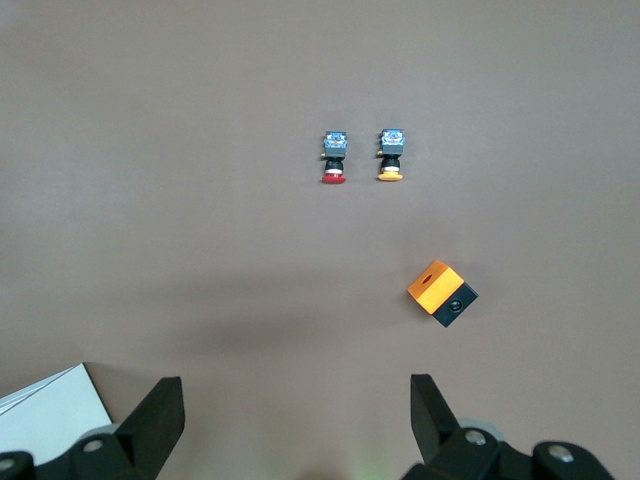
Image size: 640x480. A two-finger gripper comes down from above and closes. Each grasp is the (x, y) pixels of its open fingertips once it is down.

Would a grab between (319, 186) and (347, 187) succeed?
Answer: No

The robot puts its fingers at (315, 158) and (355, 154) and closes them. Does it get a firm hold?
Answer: Yes

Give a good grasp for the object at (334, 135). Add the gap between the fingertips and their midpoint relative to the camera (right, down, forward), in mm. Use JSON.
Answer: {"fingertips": [[318, 158], [350, 159]], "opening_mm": 51, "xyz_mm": [20, -134, 632]}

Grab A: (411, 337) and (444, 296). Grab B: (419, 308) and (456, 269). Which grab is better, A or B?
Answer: B

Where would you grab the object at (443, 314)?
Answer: [[413, 303], [463, 275]]

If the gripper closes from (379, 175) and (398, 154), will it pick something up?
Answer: No

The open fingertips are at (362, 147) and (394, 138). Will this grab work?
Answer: No

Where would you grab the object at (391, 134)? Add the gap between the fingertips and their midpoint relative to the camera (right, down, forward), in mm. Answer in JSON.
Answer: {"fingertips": [[372, 154], [406, 156]], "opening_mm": 56, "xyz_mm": [109, -140, 629]}

